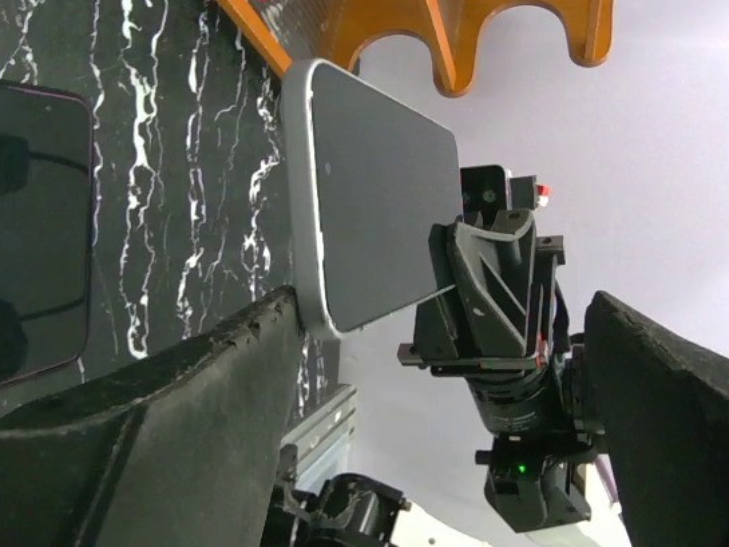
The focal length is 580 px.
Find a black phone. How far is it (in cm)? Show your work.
Pixel: (14, 293)
Opposite edges: (16, 83), (16, 380)
Size in the image = 380 - 83 = 297 px
Actual size ~ 14.8 cm
Depth = focal length * actual size / size in the image = 580 * 14.8 / 297 = 28.9 cm
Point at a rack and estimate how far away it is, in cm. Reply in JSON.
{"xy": [337, 6], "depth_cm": 63.5}
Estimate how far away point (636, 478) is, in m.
0.11
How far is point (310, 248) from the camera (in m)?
0.13
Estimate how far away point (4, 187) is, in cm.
27.5
